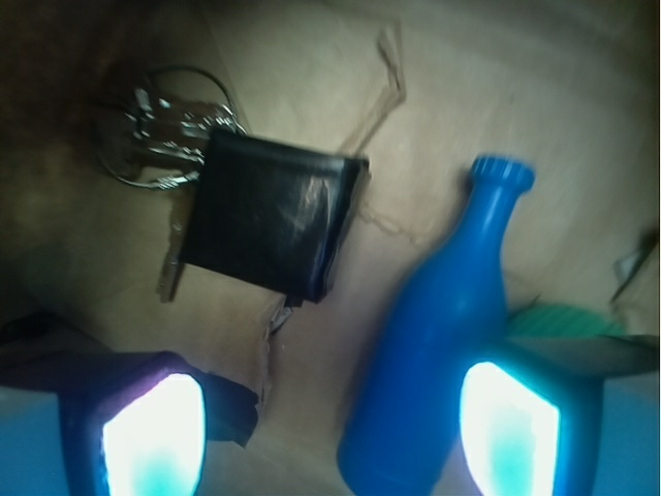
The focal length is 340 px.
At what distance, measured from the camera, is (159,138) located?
117 millimetres

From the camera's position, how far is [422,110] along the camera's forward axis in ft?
0.36

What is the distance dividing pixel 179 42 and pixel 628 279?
175 mm

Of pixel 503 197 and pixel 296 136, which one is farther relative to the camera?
pixel 296 136

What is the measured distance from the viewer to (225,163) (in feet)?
0.31

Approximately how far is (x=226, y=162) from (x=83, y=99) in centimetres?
6.6

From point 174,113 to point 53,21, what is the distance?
4.4cm

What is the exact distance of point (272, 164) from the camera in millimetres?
92

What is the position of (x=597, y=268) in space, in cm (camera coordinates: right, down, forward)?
(9.2, 0.5, 10.4)

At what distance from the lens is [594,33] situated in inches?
3.62

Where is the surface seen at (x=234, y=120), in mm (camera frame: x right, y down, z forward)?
(-28, -47, 119)

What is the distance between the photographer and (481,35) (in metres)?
0.10

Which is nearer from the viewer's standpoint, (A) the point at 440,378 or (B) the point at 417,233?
(A) the point at 440,378

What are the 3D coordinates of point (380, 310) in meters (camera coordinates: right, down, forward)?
(0.023, 0.020, 0.118)

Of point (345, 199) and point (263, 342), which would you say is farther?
point (263, 342)

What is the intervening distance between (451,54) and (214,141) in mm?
79

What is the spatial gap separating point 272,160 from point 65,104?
80 mm

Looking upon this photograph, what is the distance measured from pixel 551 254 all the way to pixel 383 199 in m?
0.06

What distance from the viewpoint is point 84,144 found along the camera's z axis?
11.9 cm

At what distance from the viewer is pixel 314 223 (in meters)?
0.09

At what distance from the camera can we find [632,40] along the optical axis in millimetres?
89
